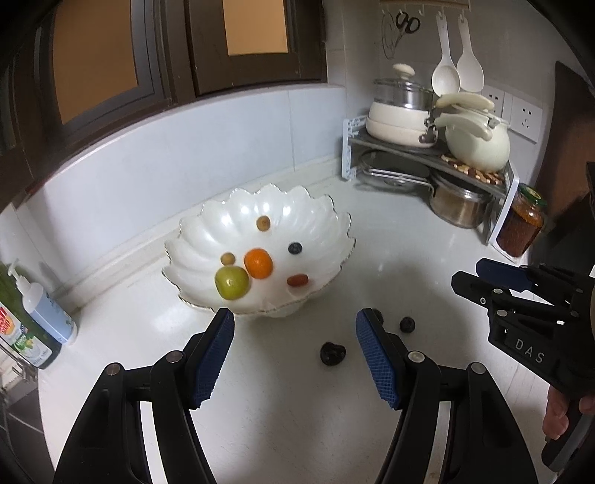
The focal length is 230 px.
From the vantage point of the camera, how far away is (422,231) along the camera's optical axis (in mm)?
409

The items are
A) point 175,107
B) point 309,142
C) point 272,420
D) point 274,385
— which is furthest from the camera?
point 309,142

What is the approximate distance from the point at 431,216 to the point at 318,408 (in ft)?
1.47

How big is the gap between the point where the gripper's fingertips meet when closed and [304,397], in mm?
151

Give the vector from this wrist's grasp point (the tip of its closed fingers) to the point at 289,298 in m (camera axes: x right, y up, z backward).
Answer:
(-0.007, -0.026, -0.170)

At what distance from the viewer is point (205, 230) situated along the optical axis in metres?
0.39

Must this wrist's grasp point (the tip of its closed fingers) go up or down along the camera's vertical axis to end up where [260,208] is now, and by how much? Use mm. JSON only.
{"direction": "up", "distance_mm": 119}

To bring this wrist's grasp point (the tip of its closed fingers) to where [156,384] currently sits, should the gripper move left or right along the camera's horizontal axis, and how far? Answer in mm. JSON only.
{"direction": "left", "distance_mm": 45}

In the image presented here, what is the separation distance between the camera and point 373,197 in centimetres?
51.1

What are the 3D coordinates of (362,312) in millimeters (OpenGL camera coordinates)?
(34, -30, -109)

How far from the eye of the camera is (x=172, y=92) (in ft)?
1.05

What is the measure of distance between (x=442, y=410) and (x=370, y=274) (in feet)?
0.74

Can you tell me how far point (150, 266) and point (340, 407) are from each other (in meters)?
0.41

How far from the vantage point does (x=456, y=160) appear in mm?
365

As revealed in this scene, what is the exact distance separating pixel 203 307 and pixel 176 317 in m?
0.10

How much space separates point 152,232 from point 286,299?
0.29 metres

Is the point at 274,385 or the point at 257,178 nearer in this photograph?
the point at 274,385

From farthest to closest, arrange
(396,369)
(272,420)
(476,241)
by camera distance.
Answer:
(476,241) > (272,420) > (396,369)

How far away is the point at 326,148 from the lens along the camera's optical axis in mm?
547

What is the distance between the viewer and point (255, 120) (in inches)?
15.50

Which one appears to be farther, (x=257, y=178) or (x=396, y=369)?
(x=257, y=178)

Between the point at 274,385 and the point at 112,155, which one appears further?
the point at 112,155

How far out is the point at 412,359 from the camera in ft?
0.23

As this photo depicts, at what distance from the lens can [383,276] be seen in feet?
1.10

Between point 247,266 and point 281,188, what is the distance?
257 millimetres

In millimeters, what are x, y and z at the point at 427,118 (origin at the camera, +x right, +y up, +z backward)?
(277, 280, -359)

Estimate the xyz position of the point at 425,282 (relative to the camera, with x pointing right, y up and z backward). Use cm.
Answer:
(20.5, -4.7, -31.8)
